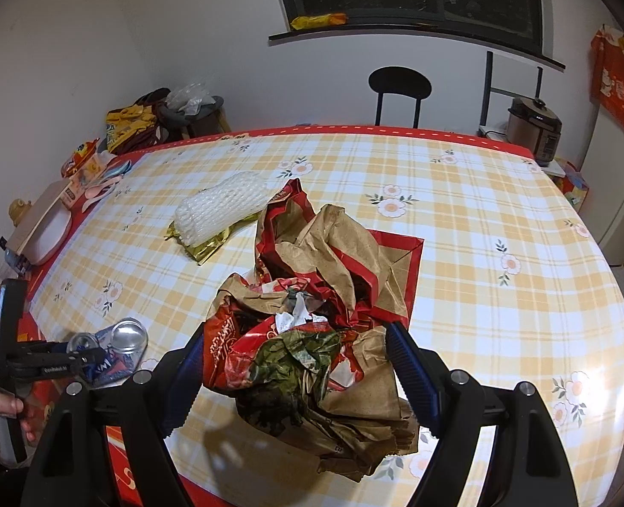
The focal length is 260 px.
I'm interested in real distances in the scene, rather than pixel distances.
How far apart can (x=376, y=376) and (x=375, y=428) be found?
0.93 inches

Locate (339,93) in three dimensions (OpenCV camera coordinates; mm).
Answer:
(146, -784, 1117)

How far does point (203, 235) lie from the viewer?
0.30m

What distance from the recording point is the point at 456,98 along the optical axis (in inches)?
39.84

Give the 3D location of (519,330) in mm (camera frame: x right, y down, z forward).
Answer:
(219, 80, 203)

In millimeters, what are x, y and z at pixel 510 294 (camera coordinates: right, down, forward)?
(224, 46, 230)

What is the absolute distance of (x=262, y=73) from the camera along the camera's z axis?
106.5 centimetres

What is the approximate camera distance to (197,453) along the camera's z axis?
0.18 metres

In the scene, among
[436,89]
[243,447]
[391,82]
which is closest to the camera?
[243,447]

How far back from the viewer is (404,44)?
0.86 metres

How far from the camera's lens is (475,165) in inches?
14.85

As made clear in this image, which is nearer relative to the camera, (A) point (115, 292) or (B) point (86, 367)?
(B) point (86, 367)

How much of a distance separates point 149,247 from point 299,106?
1.13 m

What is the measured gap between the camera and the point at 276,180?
1.396 feet

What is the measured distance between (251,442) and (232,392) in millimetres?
152

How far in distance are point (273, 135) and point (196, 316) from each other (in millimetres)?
429

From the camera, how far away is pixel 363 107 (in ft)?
3.81

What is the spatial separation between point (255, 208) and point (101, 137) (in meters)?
1.15

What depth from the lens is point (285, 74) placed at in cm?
106.1

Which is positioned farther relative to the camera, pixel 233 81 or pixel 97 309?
pixel 233 81

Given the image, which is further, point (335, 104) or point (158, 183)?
point (335, 104)

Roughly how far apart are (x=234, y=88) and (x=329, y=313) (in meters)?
1.41

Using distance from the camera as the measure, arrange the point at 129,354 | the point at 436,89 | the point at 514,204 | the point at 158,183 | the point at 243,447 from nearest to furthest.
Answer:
the point at 243,447
the point at 129,354
the point at 514,204
the point at 158,183
the point at 436,89
